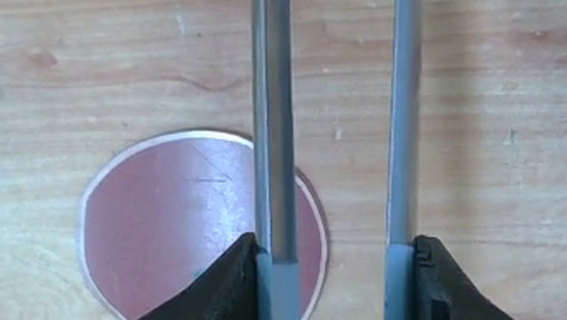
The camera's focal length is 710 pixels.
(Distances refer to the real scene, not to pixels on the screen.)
Straight-line distance, point (x=317, y=138) to point (x=418, y=141): 3.3 centimetres.
Of point (x=416, y=7) and point (x=198, y=242), the camera is farther from point (x=198, y=242).
In camera coordinates, point (x=50, y=150) has a depth of 26.0 centimetres.
From where the picture was taken, point (x=153, y=290) is about 26.1 centimetres away.
The segment joining point (x=416, y=7) and point (x=50, y=150) has a length of 13.6 centimetres.
Between point (x=418, y=141) and point (x=93, y=264), the nearer to the camera turns out to be point (x=418, y=141).
Point (x=317, y=138) appears at a camera distance of 23.6 centimetres.
